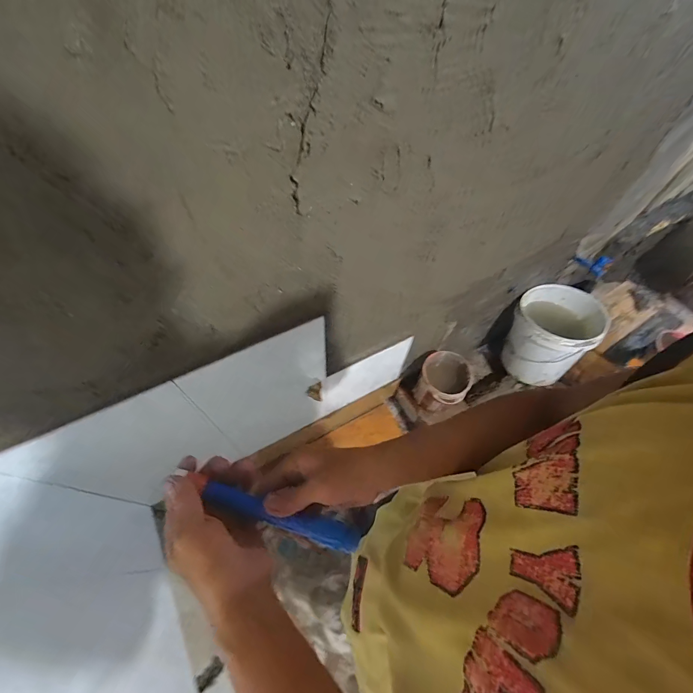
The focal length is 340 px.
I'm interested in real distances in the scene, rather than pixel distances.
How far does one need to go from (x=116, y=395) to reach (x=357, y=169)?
0.545 metres

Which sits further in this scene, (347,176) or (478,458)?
(347,176)

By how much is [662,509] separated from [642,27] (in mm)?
763

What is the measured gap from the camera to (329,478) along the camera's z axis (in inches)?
13.63

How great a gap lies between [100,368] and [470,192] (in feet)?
2.466

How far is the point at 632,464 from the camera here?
0.654ft

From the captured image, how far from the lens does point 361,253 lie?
26.22 inches

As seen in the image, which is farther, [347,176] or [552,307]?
[552,307]

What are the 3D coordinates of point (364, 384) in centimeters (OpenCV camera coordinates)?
(6.6, 14.3, 126.9)

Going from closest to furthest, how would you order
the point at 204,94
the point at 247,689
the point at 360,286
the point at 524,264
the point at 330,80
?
1. the point at 247,689
2. the point at 204,94
3. the point at 330,80
4. the point at 360,286
5. the point at 524,264

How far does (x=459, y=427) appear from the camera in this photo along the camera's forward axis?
404 mm

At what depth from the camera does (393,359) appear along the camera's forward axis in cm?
121.0

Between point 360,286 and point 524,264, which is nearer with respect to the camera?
point 360,286

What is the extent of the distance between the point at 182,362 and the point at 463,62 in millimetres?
609

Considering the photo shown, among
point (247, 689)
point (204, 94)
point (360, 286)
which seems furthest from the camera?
point (360, 286)

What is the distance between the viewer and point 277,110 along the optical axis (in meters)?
0.366

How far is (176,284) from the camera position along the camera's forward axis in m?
0.482

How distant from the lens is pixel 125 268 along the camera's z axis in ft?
1.398

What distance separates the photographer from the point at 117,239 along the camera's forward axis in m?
0.391

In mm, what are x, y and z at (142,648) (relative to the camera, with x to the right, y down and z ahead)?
(-401, 594, 667)

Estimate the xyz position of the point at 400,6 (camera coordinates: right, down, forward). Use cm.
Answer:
(5.6, -35.1, 35.0)

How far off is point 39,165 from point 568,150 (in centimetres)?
96.3

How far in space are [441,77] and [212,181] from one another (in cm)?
32.3
